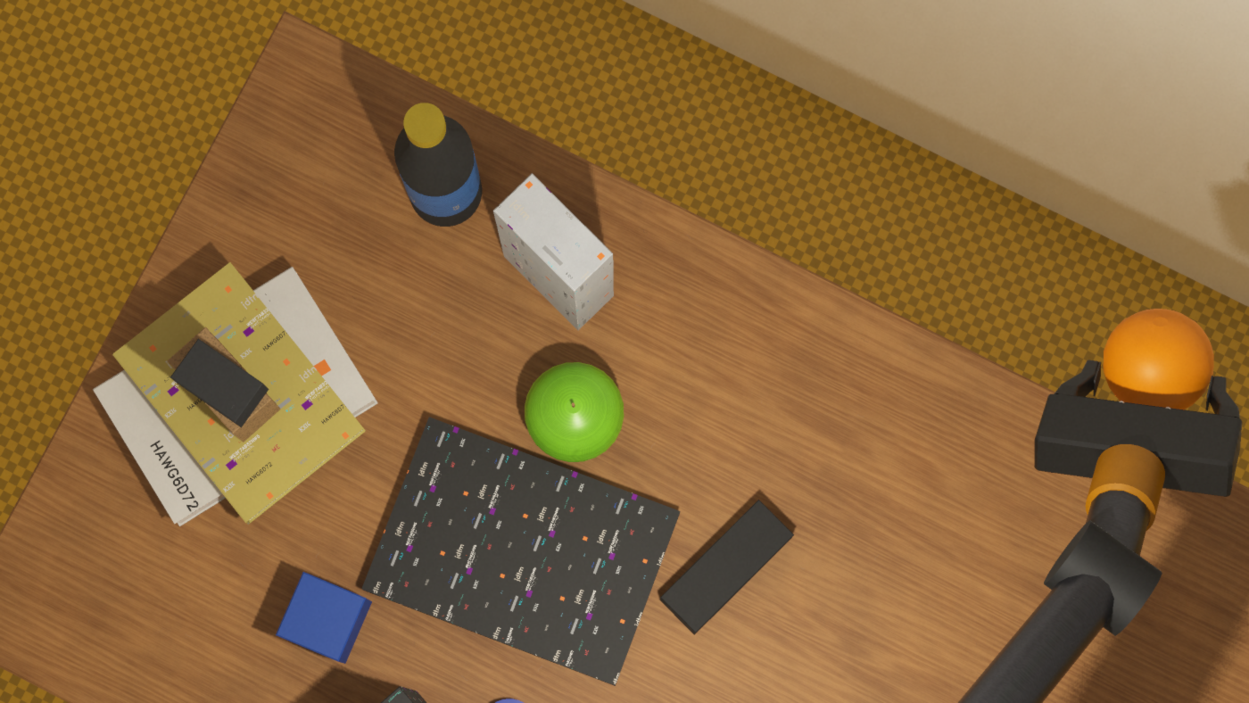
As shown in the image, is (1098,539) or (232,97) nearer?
(1098,539)

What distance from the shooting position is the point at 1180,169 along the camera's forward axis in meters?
2.469

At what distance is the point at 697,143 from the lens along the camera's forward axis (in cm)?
283.0

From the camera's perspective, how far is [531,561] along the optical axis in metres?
2.019

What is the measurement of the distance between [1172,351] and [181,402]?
2.529 ft

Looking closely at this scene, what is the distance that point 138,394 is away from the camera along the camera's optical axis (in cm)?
203.3

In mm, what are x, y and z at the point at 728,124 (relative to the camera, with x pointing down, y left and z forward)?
(-253, -116, 2834)

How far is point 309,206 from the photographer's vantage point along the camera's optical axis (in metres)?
2.083

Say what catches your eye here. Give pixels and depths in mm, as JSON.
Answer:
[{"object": "bottle", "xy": [437, 167], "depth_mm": 1916}]

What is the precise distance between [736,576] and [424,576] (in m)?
0.248

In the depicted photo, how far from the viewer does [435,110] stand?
1.858 m

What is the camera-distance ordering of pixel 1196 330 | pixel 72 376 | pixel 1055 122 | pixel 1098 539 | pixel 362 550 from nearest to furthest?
pixel 1098 539
pixel 1196 330
pixel 362 550
pixel 1055 122
pixel 72 376

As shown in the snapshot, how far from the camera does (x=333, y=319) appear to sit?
6.785 feet

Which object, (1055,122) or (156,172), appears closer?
(1055,122)

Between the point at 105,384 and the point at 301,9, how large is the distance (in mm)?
918

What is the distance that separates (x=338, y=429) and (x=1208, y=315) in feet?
3.868

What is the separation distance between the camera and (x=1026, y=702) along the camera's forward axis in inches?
65.40

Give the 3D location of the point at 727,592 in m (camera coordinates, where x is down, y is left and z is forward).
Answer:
(0.190, -0.081, 1.997)
